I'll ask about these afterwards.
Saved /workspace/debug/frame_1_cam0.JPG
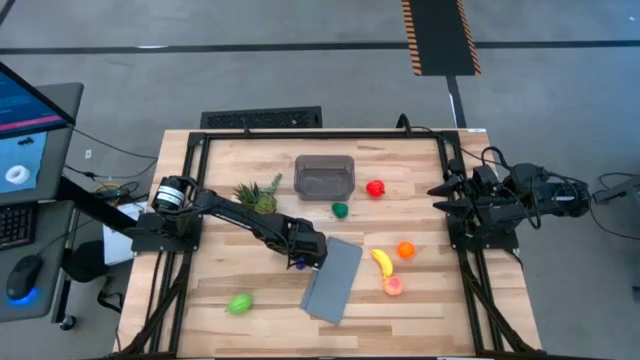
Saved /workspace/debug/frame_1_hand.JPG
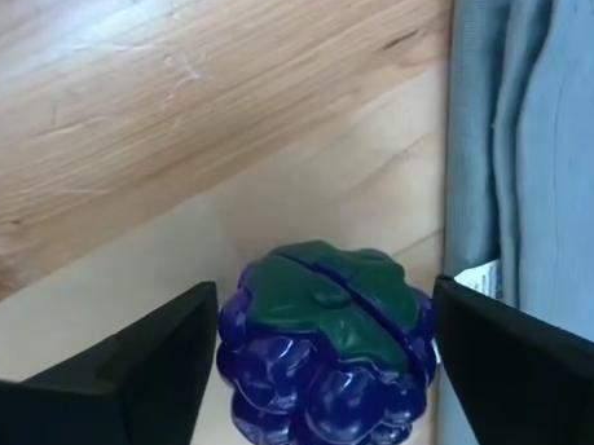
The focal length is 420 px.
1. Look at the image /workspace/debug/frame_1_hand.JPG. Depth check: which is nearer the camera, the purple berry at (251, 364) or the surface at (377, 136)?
The purple berry at (251, 364)
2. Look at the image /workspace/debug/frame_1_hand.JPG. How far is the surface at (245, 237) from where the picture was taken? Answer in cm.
11.2 centimeters
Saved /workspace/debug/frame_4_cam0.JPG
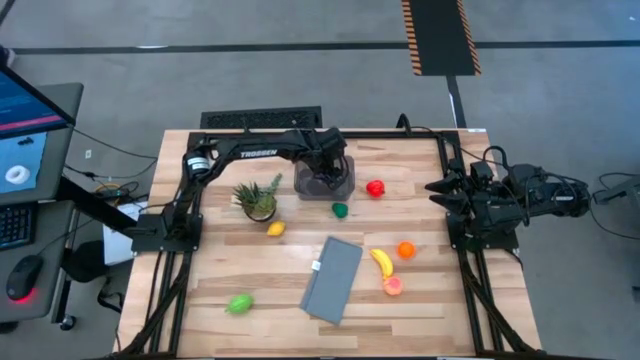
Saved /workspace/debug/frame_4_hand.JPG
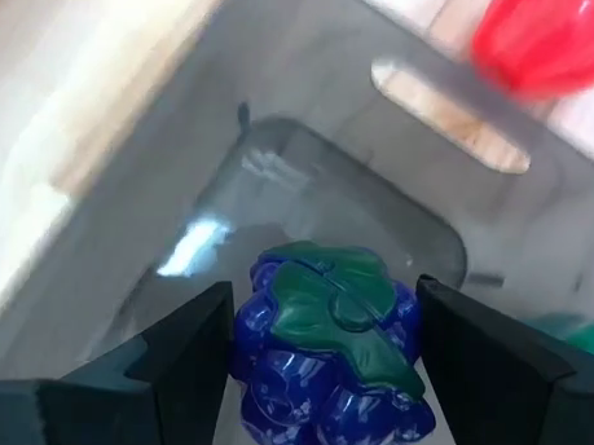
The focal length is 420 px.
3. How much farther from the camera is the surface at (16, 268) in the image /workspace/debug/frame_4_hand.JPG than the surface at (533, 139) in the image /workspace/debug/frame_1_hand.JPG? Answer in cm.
5.2 centimeters
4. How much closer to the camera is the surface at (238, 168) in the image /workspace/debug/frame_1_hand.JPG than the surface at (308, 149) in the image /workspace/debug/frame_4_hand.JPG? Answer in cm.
7.9 centimeters
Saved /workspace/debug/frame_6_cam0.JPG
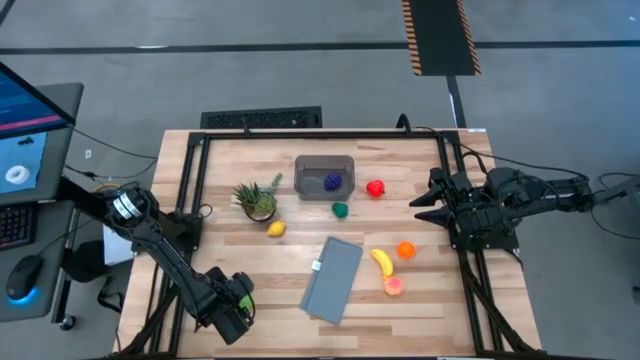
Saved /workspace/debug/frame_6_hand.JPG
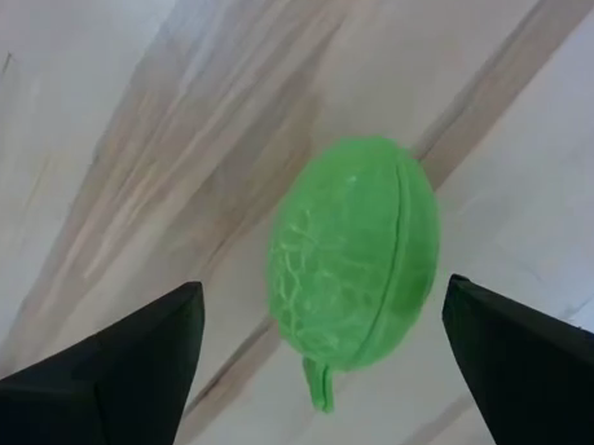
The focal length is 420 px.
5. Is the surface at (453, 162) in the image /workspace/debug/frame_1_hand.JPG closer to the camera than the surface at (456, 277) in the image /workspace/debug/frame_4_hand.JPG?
Yes
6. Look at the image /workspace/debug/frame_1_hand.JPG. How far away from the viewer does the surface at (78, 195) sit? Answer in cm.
9.8 centimeters
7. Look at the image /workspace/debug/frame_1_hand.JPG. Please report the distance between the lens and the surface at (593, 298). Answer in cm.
13.7 centimeters
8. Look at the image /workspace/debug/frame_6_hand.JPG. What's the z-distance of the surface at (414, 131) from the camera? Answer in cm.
13.9 centimeters
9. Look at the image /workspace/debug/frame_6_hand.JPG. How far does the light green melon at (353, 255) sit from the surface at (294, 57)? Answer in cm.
6.9 centimeters
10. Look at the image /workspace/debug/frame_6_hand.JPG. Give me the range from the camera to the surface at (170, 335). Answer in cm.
8.2 centimeters
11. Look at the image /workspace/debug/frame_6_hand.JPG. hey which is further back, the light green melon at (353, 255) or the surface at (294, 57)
The surface at (294, 57)
